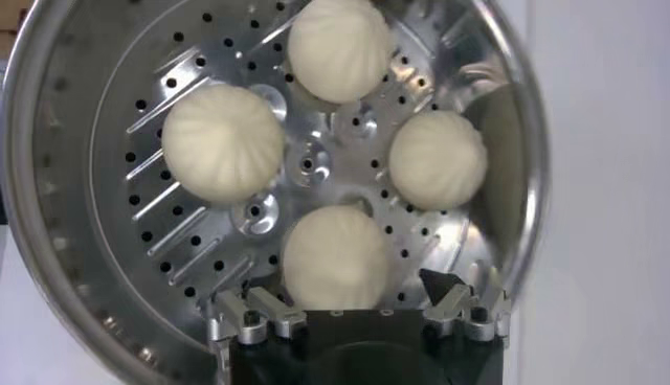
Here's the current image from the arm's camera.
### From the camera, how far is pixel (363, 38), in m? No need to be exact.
about 0.22 metres

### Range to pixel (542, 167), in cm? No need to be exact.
about 22 centimetres

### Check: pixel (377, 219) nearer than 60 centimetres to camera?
yes

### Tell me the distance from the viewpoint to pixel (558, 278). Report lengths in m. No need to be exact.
about 0.43 metres

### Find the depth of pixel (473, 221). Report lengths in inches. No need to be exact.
about 10 inches

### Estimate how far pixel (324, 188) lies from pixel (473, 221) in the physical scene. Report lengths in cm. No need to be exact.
about 12 centimetres

